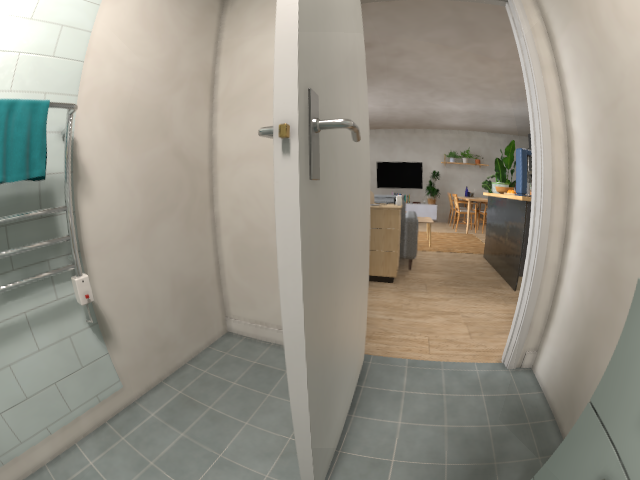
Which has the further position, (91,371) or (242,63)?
(242,63)

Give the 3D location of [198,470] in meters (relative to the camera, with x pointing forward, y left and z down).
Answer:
(0.616, 0.432, 0.820)

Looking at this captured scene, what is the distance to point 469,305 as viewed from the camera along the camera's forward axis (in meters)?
1.88

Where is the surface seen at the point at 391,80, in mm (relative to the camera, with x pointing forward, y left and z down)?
(3295, -1046, -2333)

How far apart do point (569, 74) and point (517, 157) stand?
148.0 centimetres

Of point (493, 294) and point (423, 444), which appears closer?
point (423, 444)

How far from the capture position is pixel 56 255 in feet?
2.00

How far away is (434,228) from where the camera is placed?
5.71 metres

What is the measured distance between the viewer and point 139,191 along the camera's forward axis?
3.210 feet

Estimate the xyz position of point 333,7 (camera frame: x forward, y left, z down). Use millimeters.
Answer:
(490, -34, -591)

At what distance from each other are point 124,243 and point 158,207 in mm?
252

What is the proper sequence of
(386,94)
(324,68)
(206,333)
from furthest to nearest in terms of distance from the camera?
1. (386,94)
2. (206,333)
3. (324,68)

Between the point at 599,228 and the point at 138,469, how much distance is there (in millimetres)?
1947

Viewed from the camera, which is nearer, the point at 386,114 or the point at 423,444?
the point at 423,444

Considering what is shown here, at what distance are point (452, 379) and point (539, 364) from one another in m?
0.51

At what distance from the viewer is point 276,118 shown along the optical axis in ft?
1.15

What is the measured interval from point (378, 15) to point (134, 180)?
2.33 m

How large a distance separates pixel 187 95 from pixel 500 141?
7366mm

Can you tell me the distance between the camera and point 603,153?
1.765 feet

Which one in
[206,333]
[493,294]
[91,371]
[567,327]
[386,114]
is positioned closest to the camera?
[91,371]

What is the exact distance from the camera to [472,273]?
2623 mm

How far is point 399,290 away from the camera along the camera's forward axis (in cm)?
230.3

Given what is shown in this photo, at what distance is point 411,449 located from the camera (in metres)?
0.73
